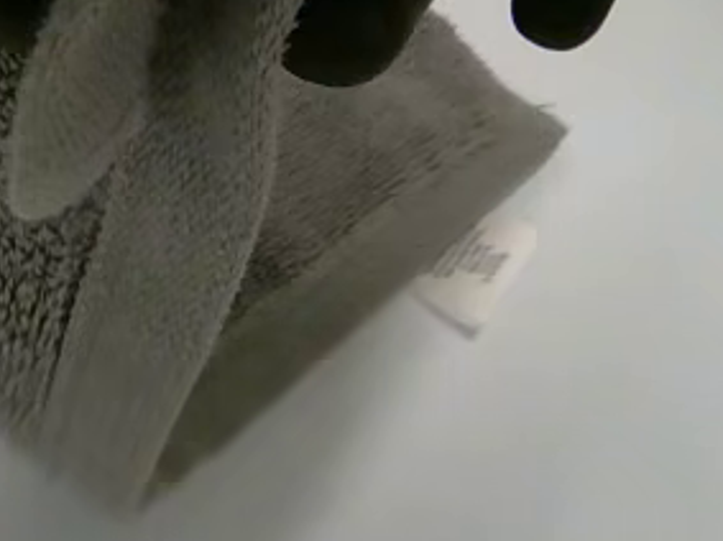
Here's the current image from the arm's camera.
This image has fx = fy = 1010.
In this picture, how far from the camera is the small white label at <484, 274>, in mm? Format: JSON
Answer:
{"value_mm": 301}
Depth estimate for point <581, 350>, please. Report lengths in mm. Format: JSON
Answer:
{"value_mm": 304}
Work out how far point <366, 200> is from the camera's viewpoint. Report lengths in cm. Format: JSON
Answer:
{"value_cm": 29.0}
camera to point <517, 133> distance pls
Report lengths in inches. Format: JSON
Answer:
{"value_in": 13.3}
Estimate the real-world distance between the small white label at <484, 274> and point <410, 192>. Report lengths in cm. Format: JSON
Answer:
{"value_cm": 3.1}
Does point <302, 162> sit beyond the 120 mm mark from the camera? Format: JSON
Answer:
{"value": true}
